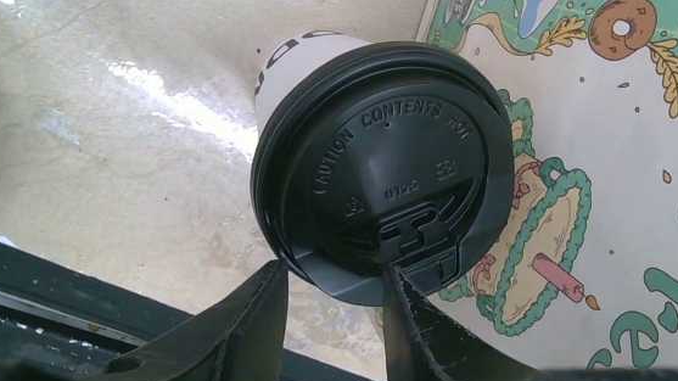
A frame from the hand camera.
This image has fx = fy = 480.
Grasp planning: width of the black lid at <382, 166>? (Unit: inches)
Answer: Maybe 3.4 inches.
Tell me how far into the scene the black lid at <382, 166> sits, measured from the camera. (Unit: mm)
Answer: Roughly 145 millimeters.
